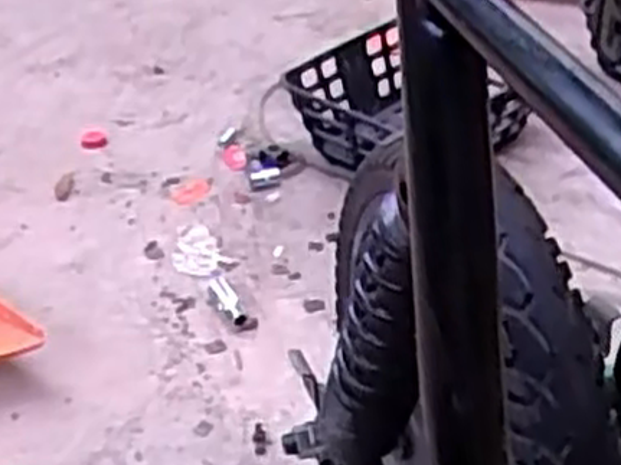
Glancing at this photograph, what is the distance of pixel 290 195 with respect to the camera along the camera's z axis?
4.338 feet

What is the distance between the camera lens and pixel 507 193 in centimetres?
63.1

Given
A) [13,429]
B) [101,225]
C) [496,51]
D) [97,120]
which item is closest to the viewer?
[496,51]

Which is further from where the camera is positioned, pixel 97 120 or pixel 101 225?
pixel 97 120

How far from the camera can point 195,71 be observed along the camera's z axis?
1524 millimetres

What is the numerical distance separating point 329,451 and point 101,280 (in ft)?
1.97

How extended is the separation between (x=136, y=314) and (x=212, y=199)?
0.711ft

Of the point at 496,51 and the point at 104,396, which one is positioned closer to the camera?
the point at 496,51

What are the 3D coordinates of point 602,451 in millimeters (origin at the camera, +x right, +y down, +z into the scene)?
(149, 112, 560)

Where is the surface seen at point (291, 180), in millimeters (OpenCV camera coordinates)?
(-24, -65, 1350)

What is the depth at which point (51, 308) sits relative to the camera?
114.5cm

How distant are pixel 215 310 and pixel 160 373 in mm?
104

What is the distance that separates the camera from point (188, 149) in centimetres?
137.4

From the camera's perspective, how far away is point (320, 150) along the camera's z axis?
1362 mm

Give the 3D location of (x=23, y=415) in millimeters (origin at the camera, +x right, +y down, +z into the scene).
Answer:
(-275, 176, 1041)

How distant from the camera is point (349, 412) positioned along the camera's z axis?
1.898 feet

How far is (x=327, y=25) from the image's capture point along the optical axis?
5.342ft

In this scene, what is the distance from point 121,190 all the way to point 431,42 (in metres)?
0.93

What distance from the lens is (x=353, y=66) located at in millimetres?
1435

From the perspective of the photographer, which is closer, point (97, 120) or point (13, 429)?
point (13, 429)

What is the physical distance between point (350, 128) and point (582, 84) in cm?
105.8

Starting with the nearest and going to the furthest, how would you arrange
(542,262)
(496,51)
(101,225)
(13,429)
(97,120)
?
1. (496,51)
2. (542,262)
3. (13,429)
4. (101,225)
5. (97,120)

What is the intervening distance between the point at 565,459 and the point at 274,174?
0.81m
